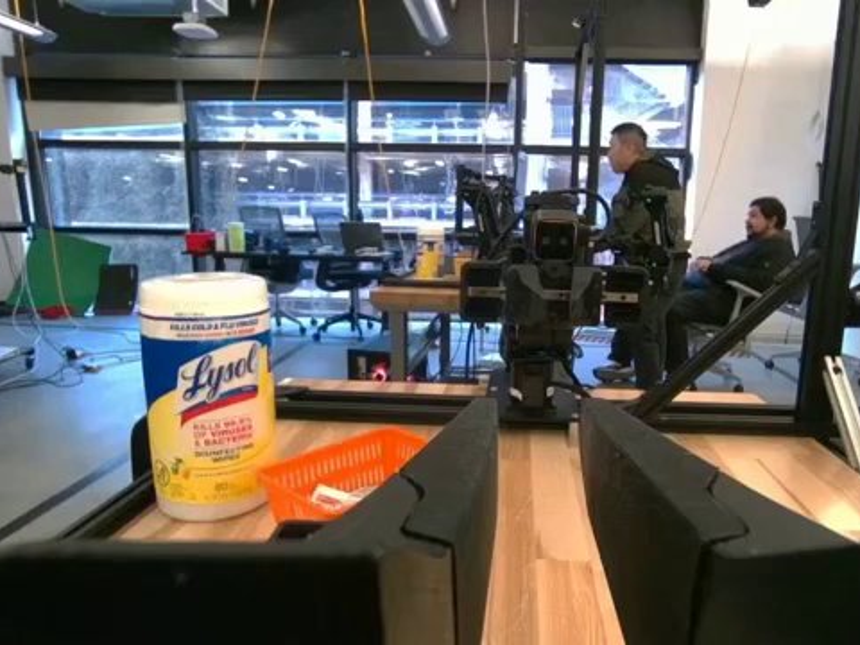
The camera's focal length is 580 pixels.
In the real world, the longest dimension of the white canister seen at <205, 310> is about 221 mm.
Of the white canister seen at <205, 310> and the orange basket, the one farther from the camera is the orange basket.
Measured point to point, the white canister seen at <205, 310> and the orange basket seen at <352, 464> are 201 mm apart.
